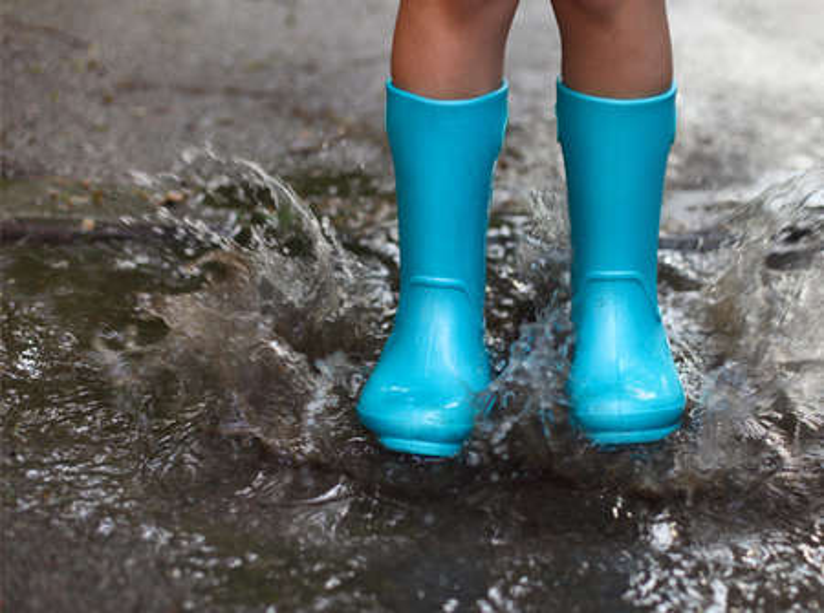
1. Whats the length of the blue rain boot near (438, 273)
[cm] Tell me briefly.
It comes to about 24.0 centimeters.
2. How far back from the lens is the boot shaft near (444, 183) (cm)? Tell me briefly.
Maybe 104.7 centimeters.
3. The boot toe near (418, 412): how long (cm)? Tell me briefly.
I make the boot toe near (418, 412) about 7.8 centimeters.
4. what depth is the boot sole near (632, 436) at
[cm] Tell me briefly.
Depth: 104.0 centimeters.
